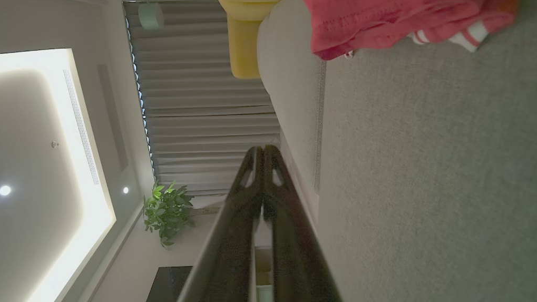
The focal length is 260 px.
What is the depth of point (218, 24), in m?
3.406
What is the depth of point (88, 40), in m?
2.953
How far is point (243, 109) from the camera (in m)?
3.824
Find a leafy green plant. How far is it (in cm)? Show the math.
Position in the image: (167, 206)
Edges: (143, 217), (189, 213)
Size in the image = √((189 - 143)² + (217 - 213)²) = 46 px
Physical size ≈ 57.6 cm
Distance = focal length × physical size / size in the image = 260 × 57.6 / 46 = 325.6 cm
